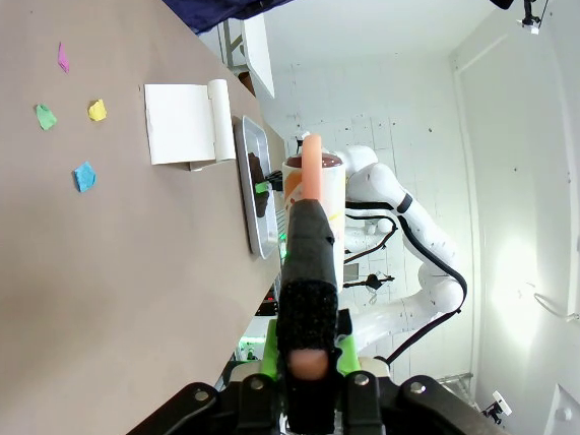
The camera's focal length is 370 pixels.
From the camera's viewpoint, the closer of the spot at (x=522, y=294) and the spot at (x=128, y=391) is the spot at (x=128, y=391).
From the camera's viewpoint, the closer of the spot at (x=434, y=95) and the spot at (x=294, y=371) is the spot at (x=294, y=371).
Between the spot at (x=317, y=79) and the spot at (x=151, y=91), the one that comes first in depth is the spot at (x=151, y=91).
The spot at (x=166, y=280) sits four hundred twenty-seven millimetres from the camera.
